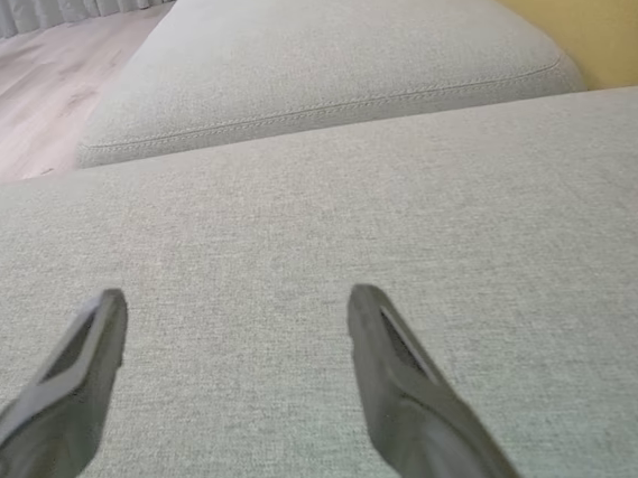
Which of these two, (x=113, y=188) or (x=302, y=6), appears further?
(x=302, y=6)

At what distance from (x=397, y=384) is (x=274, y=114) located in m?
0.510

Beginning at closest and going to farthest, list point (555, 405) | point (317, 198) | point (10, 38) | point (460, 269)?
1. point (555, 405)
2. point (460, 269)
3. point (317, 198)
4. point (10, 38)

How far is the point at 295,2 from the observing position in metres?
0.824

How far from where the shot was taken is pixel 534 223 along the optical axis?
264 millimetres

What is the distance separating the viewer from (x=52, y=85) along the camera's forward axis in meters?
2.159

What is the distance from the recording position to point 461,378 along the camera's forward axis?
0.635 feet

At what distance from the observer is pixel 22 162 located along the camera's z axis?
4.865 feet

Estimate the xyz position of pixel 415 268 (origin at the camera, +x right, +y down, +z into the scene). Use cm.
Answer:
(4.0, 1.3, 24.3)

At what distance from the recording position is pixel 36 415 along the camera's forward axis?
0.242 ft

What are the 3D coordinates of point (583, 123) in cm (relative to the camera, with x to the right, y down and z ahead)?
(15.6, -6.9, 36.0)

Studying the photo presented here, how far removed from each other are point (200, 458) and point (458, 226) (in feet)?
0.518

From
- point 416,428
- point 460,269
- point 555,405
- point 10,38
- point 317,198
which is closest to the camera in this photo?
point 416,428

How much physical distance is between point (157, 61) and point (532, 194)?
580 mm

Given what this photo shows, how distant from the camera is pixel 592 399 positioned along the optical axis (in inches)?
7.27

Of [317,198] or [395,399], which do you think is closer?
[395,399]

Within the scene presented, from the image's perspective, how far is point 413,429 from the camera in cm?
8.0

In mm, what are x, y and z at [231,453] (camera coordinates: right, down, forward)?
(-28, 70, 175)

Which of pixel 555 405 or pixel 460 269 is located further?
pixel 460 269

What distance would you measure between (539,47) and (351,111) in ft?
0.674

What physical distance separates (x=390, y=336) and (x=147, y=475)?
4.65 inches

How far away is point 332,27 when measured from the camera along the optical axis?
2.226ft

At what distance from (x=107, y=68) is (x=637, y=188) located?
7.637 ft
